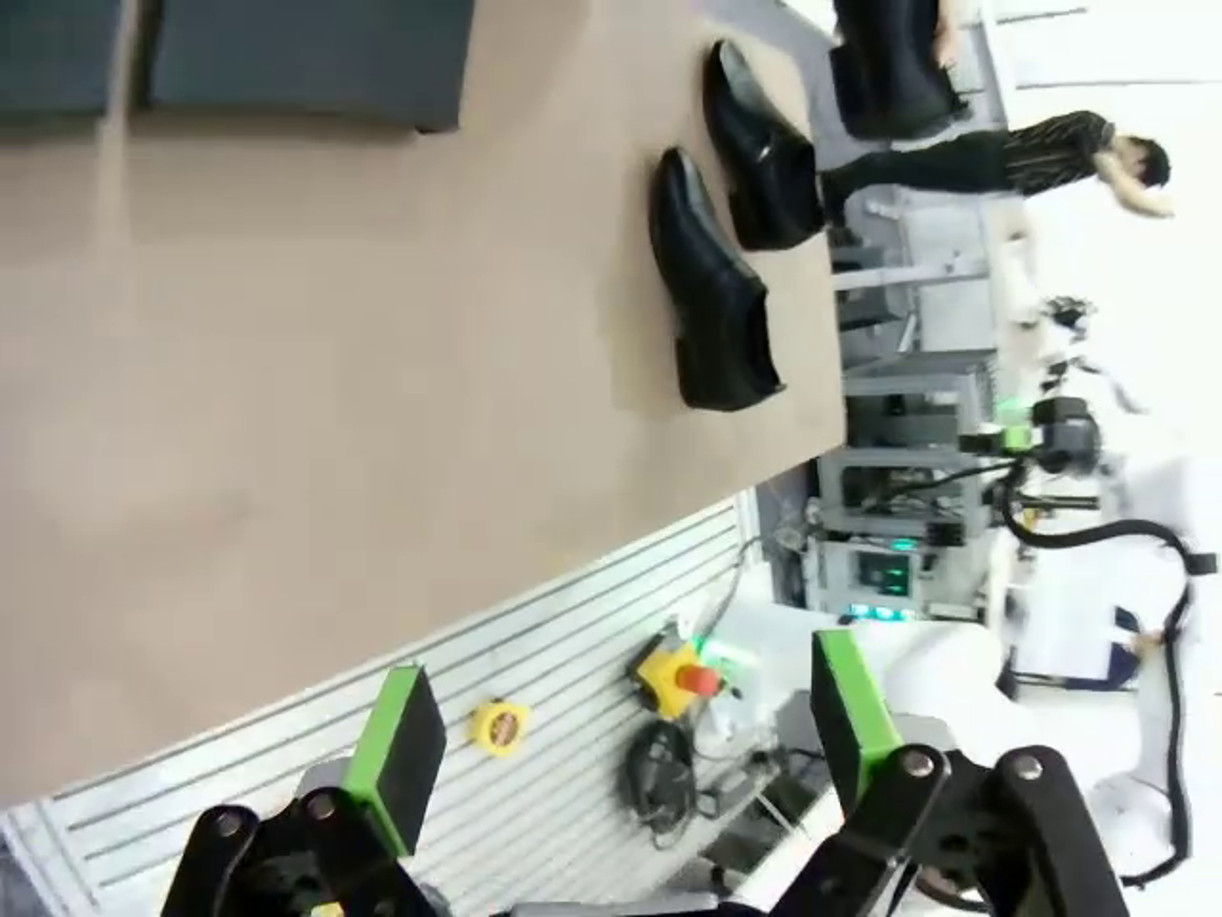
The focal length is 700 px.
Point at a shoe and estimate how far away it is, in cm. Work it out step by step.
Position in the image: (722, 352)
Edges: (667, 286), (752, 270)
Size in pixels = sqrt((752 - 667)^2 + (286 - 270)^2) = 86 px
Real size: about 8.6 cm
Depth = focal length * real size / size in pixels = 700 * 8.6 / 86 = 70.0 cm
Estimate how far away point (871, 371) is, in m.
2.757
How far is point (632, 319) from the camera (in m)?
0.655
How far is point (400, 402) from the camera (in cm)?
47.7
